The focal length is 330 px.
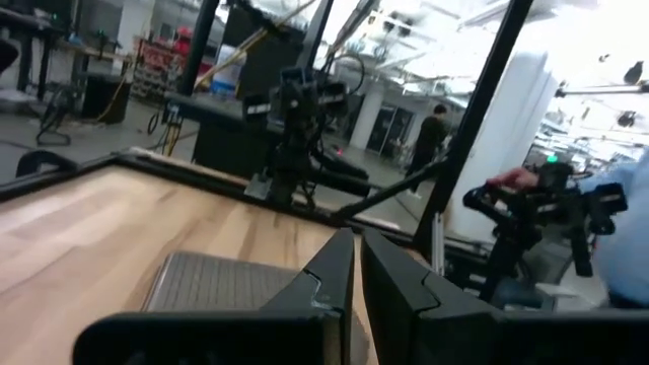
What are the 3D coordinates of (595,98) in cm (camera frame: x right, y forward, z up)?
(304.0, 367.4, 98.6)

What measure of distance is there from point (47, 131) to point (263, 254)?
3098 millimetres

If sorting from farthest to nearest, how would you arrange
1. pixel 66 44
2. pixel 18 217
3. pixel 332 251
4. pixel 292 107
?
pixel 66 44 → pixel 292 107 → pixel 18 217 → pixel 332 251

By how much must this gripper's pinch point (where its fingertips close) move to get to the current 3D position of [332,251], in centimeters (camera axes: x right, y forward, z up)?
(-0.9, -2.4, 0.2)

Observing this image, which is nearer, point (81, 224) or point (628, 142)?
point (81, 224)

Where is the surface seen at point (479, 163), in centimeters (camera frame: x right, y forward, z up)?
(158.0, 340.3, 23.0)

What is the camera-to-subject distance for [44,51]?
2833mm

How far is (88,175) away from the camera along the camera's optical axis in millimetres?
491

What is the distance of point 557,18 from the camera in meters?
3.31

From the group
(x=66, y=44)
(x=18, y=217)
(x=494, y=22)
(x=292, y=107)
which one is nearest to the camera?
(x=18, y=217)

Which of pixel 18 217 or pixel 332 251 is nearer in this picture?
pixel 332 251

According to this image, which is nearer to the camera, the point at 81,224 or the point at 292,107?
the point at 81,224

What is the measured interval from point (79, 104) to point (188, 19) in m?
1.53

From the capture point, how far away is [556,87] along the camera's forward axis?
10.396ft

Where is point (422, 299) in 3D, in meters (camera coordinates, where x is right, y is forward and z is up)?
(0.018, 0.062, -0.021)

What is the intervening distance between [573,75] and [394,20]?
212.5 cm

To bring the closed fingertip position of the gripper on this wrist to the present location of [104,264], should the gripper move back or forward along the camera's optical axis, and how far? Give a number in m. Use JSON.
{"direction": "forward", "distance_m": 0.223}

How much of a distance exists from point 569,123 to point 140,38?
502.3 cm

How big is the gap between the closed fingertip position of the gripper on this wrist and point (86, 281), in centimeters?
31.6

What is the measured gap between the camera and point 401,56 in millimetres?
4256

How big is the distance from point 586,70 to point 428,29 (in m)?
1.79

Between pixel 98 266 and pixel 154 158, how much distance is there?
0.35 m

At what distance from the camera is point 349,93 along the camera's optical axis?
56.9 cm

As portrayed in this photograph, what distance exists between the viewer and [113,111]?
3.37 metres

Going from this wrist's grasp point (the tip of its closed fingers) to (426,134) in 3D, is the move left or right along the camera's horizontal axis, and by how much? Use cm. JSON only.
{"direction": "right", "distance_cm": 116.1}

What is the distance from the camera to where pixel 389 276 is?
0.07 meters

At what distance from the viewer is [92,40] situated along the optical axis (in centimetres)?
337.9
